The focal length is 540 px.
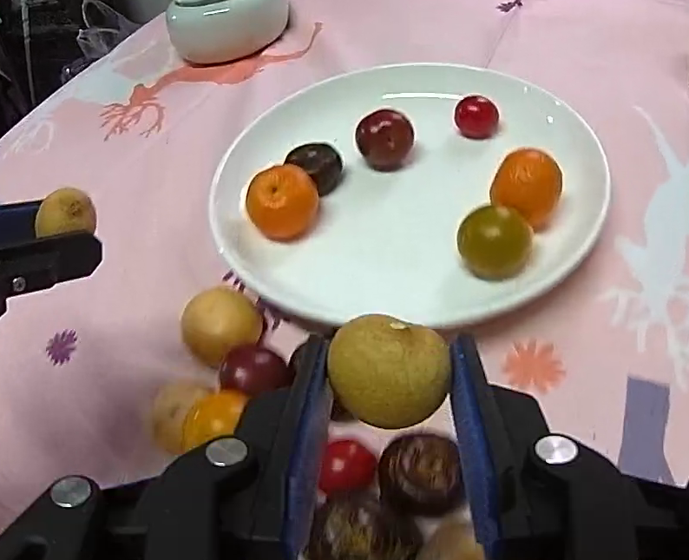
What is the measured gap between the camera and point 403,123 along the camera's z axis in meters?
0.35

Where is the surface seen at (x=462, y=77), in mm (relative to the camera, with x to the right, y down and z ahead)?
(93, -160, 395)

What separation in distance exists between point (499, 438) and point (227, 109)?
437 mm

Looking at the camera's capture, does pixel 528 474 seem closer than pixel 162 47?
Yes

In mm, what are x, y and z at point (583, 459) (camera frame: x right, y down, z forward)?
(37, 29, 75)

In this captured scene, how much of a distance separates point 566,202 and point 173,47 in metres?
0.50

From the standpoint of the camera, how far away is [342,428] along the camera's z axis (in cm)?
26.2

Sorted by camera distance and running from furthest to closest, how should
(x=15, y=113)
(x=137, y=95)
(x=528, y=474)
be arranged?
(x=15, y=113), (x=137, y=95), (x=528, y=474)

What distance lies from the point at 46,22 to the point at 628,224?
5.579 ft

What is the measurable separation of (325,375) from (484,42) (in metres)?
0.44

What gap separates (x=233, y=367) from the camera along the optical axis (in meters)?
0.26

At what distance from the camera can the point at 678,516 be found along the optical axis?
65 millimetres

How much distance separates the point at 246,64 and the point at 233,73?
17 millimetres

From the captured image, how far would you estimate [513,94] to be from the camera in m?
0.37

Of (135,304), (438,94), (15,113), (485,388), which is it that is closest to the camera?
(485,388)

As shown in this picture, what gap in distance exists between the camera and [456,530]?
0.20m

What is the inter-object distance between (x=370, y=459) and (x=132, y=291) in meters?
0.20

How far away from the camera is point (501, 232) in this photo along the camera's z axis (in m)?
0.27

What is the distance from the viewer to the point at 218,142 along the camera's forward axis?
43.0cm

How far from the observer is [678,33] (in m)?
0.43

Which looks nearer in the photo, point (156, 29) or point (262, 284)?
point (262, 284)

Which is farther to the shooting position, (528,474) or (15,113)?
(15,113)

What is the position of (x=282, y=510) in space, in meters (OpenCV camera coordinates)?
(-0.010, 0.035, 0.075)
